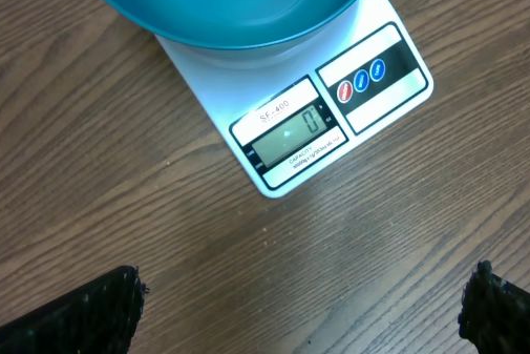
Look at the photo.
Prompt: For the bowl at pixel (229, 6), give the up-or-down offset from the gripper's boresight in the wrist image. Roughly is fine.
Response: 7 cm up

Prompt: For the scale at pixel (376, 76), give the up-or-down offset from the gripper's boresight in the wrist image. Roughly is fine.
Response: 2 cm up

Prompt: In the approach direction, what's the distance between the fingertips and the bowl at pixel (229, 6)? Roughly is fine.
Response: 18 cm

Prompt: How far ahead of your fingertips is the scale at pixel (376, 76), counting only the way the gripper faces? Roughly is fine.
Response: 18 cm

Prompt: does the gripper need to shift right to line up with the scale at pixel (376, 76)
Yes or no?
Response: Yes

